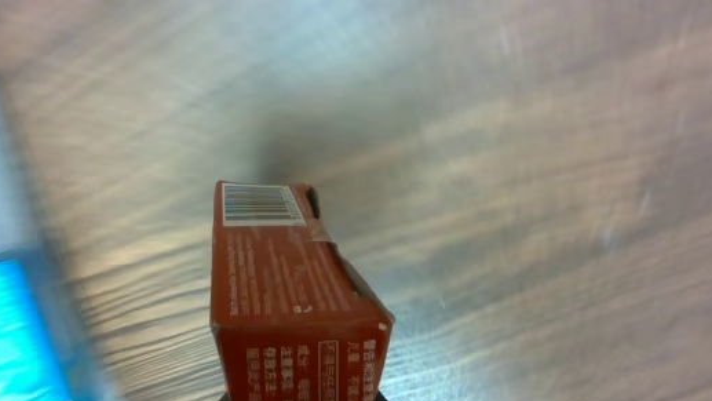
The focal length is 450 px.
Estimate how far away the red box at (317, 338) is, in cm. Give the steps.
Actual span ≈ 2.6 cm
Edge pixels: (216, 338), (387, 338)
Span in pixels = 387 - 216 = 171 px
Distance from the camera = focal length · actual span / span in pixels = 450 · 2.6 / 171 = 6.8 cm
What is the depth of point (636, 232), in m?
0.201
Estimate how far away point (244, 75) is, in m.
0.191
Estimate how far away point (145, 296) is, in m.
0.221
